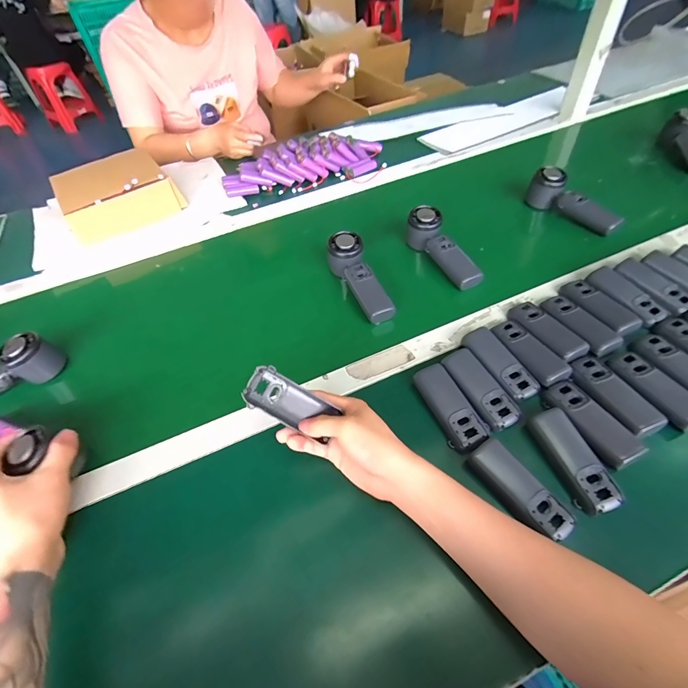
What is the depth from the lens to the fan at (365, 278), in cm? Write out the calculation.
Edge pixels: (335, 233), (380, 324)
True size across the line of sight ≈ 15.5 cm
Apparent size = √((380 - 335)² + (324 - 233)²) = 102 px
Focal length ≈ 380 px
Distance = focal length × true size / apparent size = 380 × 15.5 / 102 = 57.7 cm
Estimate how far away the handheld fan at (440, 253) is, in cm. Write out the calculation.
Edge pixels: (411, 210), (466, 289)
True size across the line of sight ≈ 15.4 cm
Apparent size = √((466 - 411)² + (289 - 210)²) = 96 px
Distance = focal length × true size / apparent size = 380 × 15.4 / 96 = 61.0 cm
